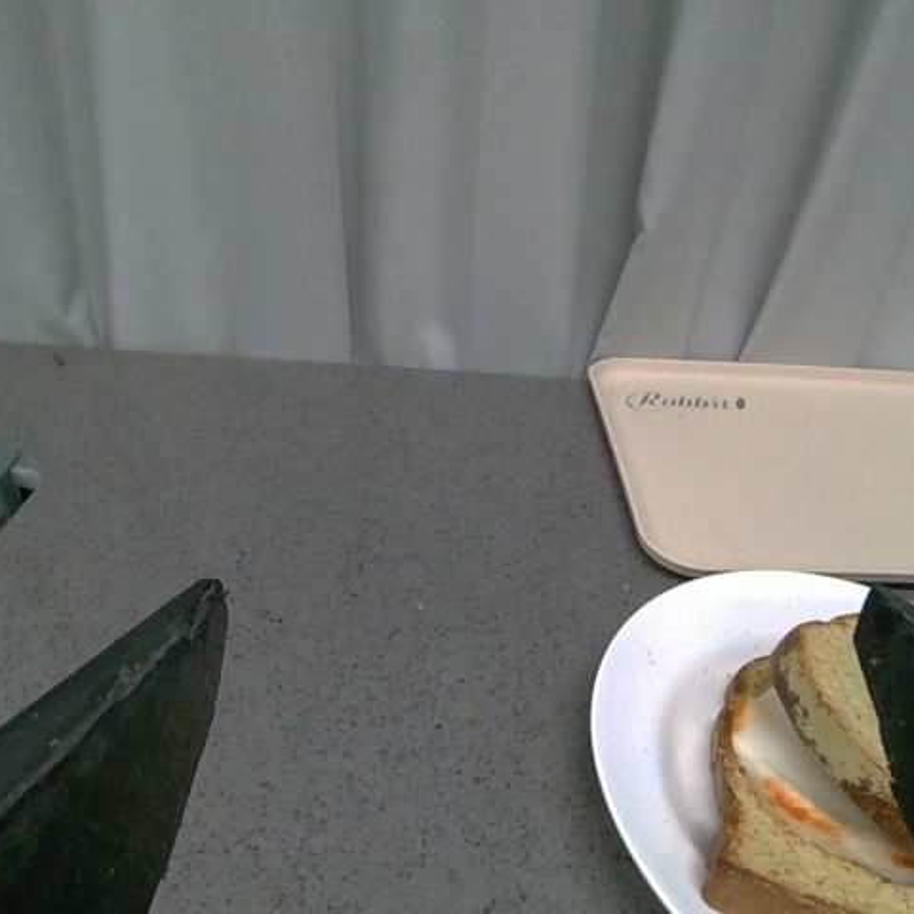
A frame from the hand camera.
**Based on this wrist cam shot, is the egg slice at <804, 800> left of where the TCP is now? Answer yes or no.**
no

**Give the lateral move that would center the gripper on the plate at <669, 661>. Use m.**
right: 0.089 metres

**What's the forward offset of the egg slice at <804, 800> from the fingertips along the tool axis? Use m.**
0.103 metres

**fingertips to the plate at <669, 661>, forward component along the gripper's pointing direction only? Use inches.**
7.5 inches

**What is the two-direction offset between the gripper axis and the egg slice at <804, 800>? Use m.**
right: 0.117 metres / down: 0.182 metres

